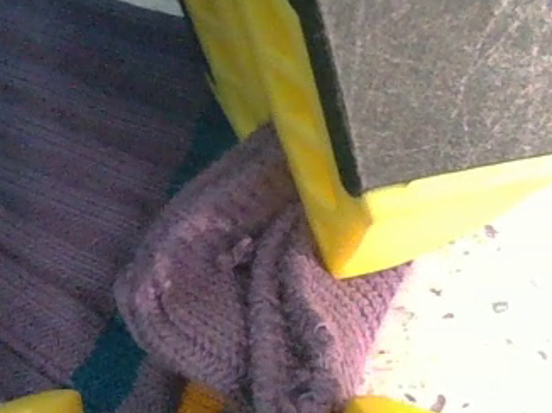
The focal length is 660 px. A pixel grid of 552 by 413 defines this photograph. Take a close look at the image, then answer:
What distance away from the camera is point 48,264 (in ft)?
0.400

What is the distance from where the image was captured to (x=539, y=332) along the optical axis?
0.133 m

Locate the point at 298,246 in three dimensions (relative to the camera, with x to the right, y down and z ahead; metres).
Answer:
(0.003, 0.006, 0.108)

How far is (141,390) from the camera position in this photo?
0.377 ft

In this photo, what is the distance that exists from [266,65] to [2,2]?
0.278ft

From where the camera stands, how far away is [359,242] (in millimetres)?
95

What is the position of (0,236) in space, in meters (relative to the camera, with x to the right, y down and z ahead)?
(-0.053, 0.006, 0.123)

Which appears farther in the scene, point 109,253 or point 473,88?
point 109,253

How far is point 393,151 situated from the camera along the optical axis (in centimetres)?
8.2

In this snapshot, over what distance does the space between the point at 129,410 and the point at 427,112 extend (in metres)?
0.073

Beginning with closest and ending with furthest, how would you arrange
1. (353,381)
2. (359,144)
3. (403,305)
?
(359,144) < (353,381) < (403,305)

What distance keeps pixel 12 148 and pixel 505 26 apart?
0.317ft

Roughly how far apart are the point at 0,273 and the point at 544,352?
105 millimetres

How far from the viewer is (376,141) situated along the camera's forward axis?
8.0 centimetres

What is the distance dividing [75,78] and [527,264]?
101 mm

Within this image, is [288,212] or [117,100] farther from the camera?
[117,100]

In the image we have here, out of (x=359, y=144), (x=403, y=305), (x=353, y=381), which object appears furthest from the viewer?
(x=403, y=305)

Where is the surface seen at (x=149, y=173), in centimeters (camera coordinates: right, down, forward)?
(-2.5, -0.7, 13.1)

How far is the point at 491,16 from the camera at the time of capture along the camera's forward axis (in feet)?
0.253

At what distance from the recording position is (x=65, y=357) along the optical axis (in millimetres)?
117

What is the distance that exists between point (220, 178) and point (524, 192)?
4.5 centimetres

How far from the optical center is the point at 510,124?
0.289 feet

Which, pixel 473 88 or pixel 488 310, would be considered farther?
pixel 488 310
